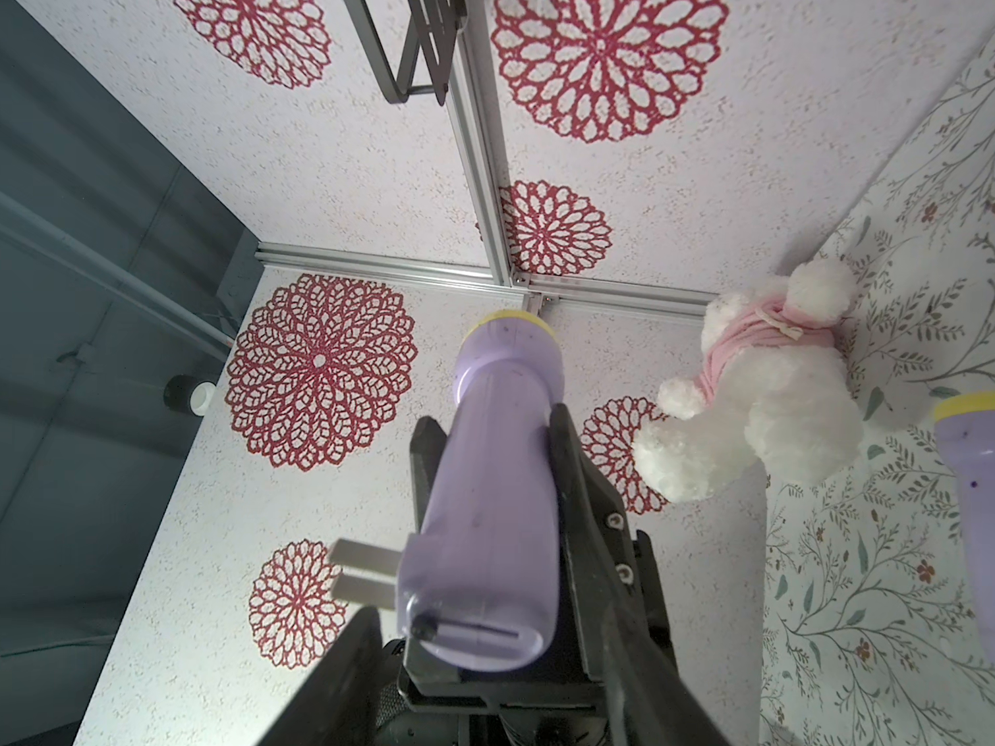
How far is the fingertip position from the plush toy at (767, 403), in cm? Roughly is fine. 33
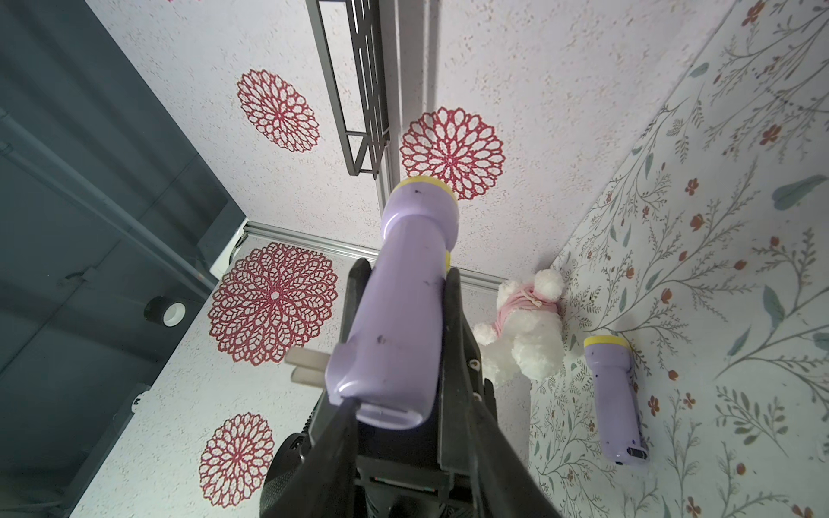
How far is the fingertip position from the lilac flashlight at (609, 358), in cm? Roughly is fine. 34
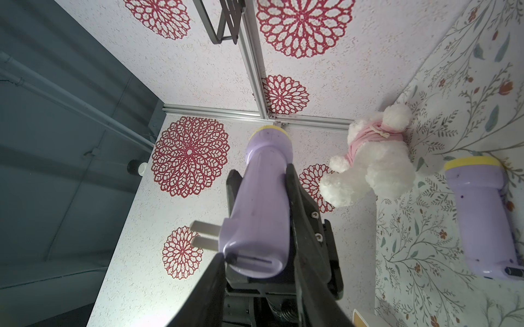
How far is the fingertip position from the plush toy at (375, 166), in cm? Roughly is fine. 32
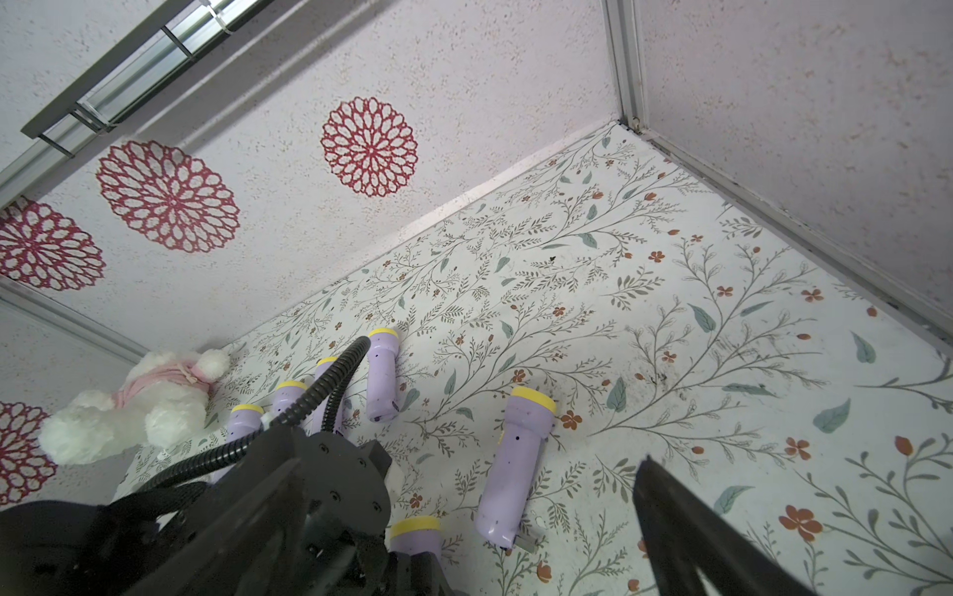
How far is the fingertip position from the purple flashlight at (531, 408), in cm? Roughly is fine. 22
